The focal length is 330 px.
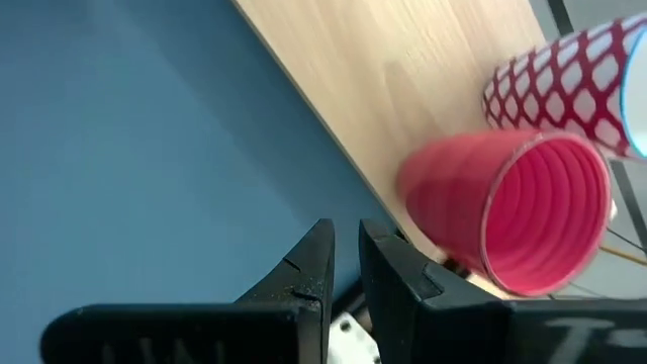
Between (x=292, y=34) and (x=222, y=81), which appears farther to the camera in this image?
(x=222, y=81)

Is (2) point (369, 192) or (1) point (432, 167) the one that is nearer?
(1) point (432, 167)

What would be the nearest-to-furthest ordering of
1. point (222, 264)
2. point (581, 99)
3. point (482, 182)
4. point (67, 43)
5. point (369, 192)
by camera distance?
point (482, 182)
point (581, 99)
point (67, 43)
point (222, 264)
point (369, 192)

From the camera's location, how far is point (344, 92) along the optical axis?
0.230 m

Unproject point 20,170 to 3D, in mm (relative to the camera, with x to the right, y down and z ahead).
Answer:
(-203, -8, 219)

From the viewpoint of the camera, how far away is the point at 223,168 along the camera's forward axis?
0.849 feet

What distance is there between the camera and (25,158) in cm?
21.9

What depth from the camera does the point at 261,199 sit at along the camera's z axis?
272mm

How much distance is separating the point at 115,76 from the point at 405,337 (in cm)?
25.1

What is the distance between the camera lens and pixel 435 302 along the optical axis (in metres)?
0.056

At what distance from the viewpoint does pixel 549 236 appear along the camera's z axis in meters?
0.200

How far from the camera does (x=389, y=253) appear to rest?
78 millimetres

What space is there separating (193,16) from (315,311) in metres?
0.244

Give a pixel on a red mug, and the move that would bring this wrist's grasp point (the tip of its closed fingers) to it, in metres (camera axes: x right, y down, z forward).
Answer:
(505, 206), offset (0.120, -0.001, 0.123)

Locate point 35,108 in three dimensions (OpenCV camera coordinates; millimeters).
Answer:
(-191, -49, 216)

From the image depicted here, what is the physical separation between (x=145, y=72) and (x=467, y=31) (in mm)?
241

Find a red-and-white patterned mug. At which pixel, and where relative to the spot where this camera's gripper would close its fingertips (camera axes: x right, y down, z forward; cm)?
(566, 75), offset (13.2, -8.1, 8.0)

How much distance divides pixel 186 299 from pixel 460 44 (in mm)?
296

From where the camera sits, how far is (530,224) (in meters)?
0.215
